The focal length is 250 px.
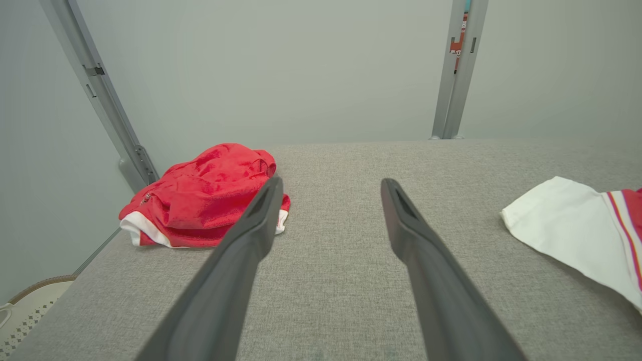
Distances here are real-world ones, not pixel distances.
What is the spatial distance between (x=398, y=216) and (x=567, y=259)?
0.219m

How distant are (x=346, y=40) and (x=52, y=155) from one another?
2.422 ft

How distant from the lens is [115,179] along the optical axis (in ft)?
2.250

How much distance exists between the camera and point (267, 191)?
0.096 m

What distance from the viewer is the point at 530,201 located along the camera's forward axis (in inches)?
9.71

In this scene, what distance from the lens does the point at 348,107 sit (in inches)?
27.17

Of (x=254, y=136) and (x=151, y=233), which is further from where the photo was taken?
(x=254, y=136)

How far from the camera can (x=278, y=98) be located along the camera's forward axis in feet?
2.284

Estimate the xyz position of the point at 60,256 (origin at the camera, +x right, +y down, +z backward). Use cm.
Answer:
(-60.0, 19.3, -53.0)

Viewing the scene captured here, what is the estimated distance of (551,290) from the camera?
18.0 cm

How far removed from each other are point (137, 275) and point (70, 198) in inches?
21.18

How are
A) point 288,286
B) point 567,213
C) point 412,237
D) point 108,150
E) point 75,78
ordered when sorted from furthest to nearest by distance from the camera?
point 108,150 → point 75,78 → point 567,213 → point 288,286 → point 412,237

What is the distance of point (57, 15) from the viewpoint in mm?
524

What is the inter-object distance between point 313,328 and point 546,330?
164 mm

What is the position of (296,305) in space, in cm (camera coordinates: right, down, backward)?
(-1.9, 10.4, -19.2)

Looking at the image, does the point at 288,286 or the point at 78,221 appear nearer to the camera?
the point at 288,286

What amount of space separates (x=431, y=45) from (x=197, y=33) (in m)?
0.594

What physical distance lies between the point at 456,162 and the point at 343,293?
0.250 metres

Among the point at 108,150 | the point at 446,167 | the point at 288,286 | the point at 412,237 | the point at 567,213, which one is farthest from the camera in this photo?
the point at 108,150

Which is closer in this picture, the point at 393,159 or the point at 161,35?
the point at 393,159

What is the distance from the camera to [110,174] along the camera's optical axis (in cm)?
66.9

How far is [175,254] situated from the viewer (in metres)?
0.248

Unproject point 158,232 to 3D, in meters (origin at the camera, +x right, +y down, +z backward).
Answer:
(-0.173, 0.063, -0.257)
